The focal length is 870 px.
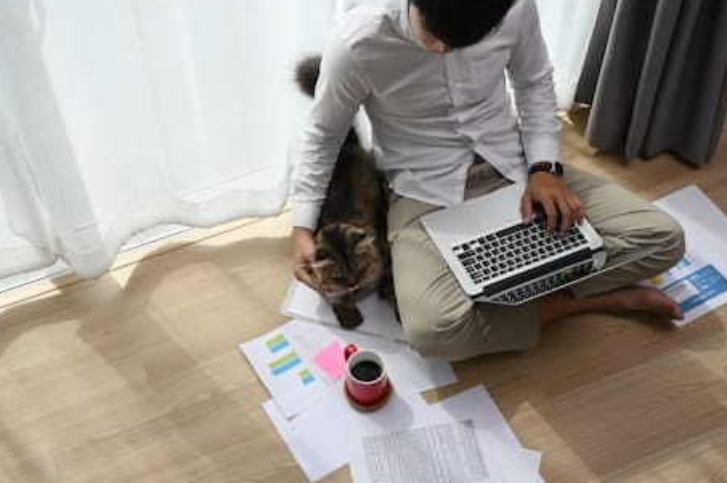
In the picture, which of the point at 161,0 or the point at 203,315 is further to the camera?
the point at 203,315

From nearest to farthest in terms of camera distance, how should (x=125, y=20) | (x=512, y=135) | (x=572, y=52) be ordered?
1. (x=125, y=20)
2. (x=512, y=135)
3. (x=572, y=52)

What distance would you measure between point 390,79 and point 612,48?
0.62 m

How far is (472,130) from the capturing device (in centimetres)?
172

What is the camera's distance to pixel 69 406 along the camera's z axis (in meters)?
1.73

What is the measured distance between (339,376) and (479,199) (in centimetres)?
45

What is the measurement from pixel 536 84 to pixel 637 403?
0.66 meters

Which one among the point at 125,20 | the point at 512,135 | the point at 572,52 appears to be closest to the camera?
the point at 125,20

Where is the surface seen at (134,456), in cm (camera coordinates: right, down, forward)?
(-44, 41, 167)

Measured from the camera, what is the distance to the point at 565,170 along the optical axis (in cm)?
186

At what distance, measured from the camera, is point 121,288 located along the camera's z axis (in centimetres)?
191

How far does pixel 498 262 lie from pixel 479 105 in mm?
309

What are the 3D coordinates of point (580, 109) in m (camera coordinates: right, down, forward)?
(0.55, -0.33, 2.24)

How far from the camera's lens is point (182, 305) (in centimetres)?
188

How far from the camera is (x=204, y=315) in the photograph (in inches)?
73.4

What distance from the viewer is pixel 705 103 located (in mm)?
1997

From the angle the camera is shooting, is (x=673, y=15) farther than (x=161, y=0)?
Yes

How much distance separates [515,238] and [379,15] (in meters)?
0.49

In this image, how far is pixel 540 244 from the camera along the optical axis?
1672 mm

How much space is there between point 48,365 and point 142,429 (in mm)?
257

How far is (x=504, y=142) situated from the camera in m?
1.77

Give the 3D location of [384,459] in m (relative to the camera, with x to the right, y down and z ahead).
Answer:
(0.04, 0.41, 1.65)

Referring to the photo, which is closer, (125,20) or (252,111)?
(125,20)
